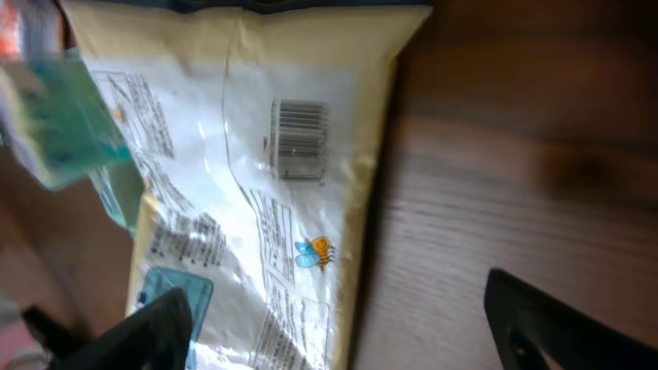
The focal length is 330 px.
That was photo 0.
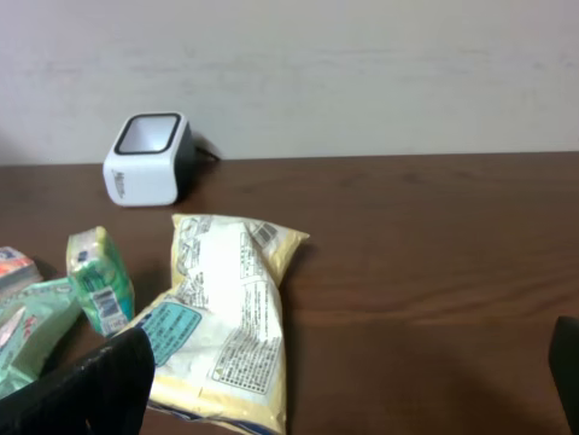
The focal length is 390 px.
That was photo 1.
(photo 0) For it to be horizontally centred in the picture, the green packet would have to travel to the right.
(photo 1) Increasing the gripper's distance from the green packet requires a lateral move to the right.
